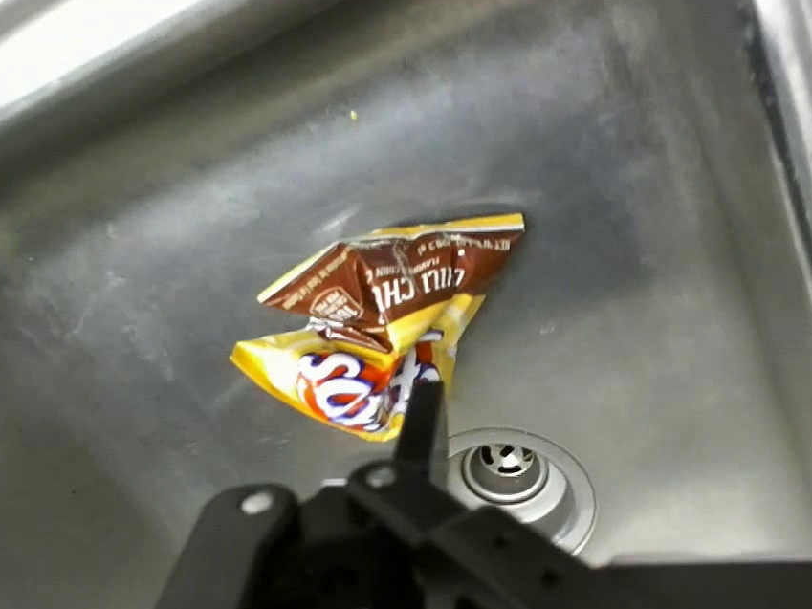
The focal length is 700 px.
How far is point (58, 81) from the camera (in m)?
0.19
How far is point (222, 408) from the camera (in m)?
0.39
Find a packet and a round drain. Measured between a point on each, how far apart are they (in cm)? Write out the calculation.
Packet: at (387, 291), depth: about 29.3 cm
Round drain: at (515, 472), depth: about 42.9 cm
Gap in the image plane: about 11.9 cm
Depth gap = 42.9 - 29.3 = 13.6 cm
Total distance = sqrt(gap in the image plane^2 + depth gap^2) = sqrt(11.9^2 + 13.6^2) = 18.1 cm
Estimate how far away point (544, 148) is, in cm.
31.7
